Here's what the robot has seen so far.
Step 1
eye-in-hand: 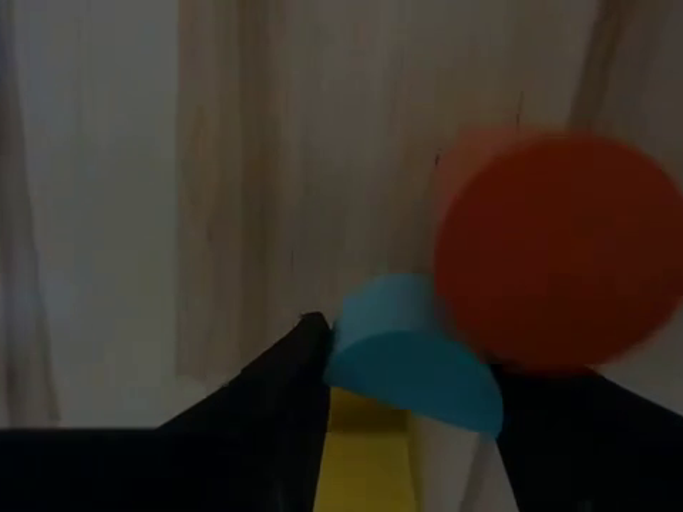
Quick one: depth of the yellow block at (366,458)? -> 4.0 in
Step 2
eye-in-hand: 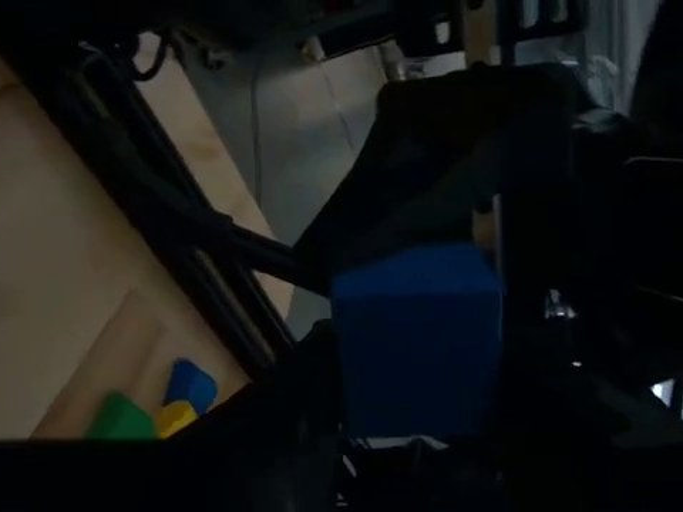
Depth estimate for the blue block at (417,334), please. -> 3.3 in
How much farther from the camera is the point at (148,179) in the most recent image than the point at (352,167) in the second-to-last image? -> 8.6 in
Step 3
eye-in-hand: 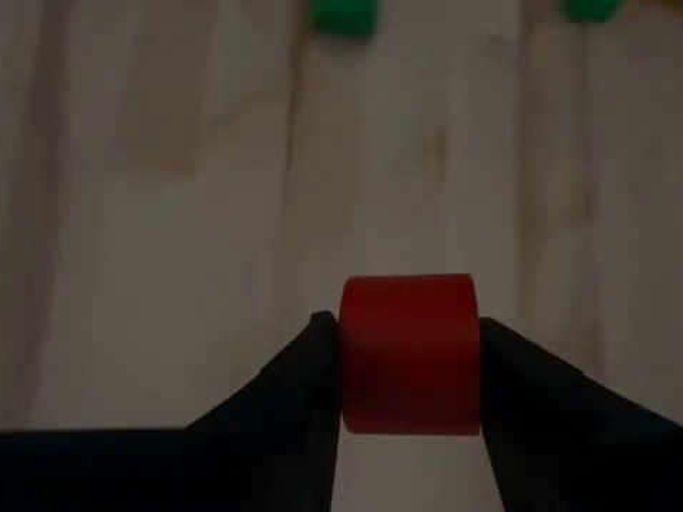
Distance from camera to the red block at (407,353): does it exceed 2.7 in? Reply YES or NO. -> YES
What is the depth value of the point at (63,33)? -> 10.3 in
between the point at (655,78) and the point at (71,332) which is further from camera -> the point at (655,78)
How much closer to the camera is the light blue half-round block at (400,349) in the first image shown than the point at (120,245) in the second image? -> 10.0 in
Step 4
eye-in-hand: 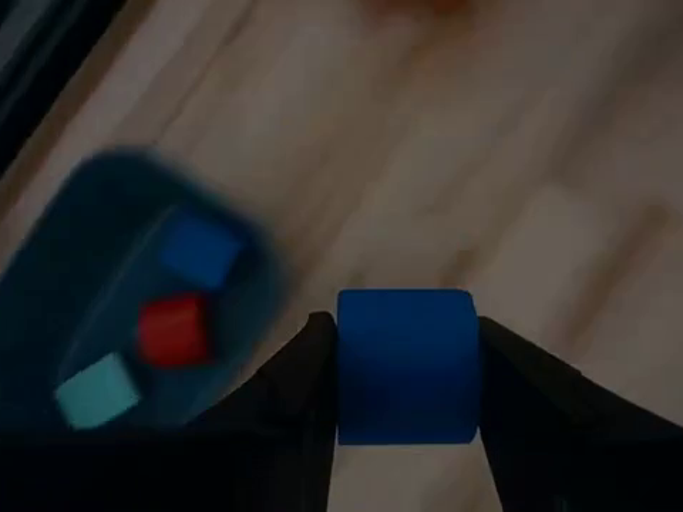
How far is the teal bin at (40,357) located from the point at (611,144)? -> 12.5 in
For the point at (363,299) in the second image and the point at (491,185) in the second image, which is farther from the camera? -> the point at (491,185) in the second image
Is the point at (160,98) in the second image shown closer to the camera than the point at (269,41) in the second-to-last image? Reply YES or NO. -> NO
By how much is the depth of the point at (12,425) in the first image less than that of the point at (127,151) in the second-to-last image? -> 3.4 in
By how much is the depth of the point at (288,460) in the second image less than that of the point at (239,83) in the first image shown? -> 2.1 in
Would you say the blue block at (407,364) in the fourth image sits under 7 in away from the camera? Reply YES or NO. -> YES
